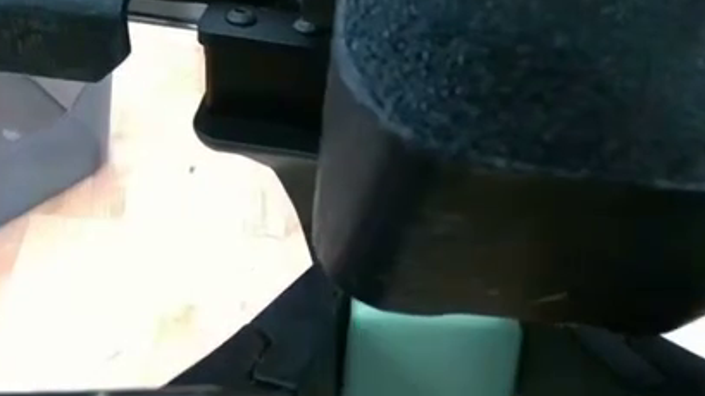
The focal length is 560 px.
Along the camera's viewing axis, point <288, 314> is 0.079 meters out.
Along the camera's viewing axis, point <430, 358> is 0.089 meters out.
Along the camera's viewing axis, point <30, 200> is 0.307 meters out.
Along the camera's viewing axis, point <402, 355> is 0.089 meters out.
